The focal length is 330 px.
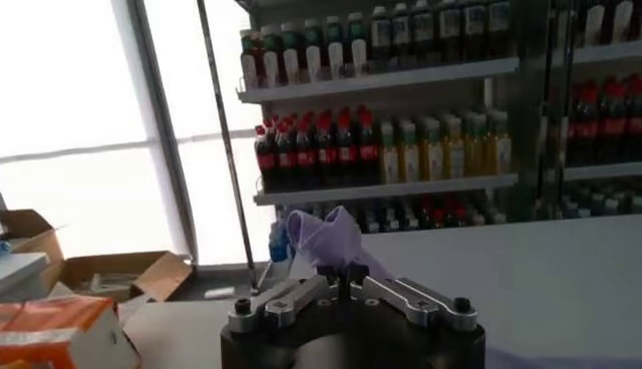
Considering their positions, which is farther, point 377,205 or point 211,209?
point 211,209

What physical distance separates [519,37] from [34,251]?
8.214 feet

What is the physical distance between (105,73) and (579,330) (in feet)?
7.037

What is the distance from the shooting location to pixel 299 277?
52.1cm

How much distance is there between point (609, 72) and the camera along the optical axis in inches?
49.47

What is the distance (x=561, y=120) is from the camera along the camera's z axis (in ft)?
2.907

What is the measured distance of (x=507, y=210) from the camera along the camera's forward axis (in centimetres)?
119.3

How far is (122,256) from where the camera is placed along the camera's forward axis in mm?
1998

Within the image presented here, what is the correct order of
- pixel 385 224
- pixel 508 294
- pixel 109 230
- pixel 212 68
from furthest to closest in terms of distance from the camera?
pixel 109 230 → pixel 385 224 → pixel 212 68 → pixel 508 294

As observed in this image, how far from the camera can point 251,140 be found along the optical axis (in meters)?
1.699

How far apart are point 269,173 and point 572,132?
0.985 metres

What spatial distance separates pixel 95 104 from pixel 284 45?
134.5cm

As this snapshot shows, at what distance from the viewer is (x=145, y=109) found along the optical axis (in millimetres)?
1774

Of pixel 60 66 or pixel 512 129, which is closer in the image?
pixel 512 129

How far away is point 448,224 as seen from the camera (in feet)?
3.770

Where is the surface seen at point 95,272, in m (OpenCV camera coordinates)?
(-1.382, 0.504, 2.011)

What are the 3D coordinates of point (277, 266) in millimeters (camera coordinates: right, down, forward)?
(-168, 292, 1271)

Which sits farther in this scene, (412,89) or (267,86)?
(412,89)

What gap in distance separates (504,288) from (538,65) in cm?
76.9

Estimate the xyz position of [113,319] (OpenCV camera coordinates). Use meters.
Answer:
(-0.226, 0.141, 0.357)

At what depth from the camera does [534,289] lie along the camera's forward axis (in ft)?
1.400

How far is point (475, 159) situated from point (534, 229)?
554 mm

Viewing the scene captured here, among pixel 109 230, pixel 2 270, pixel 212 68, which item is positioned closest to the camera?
pixel 2 270
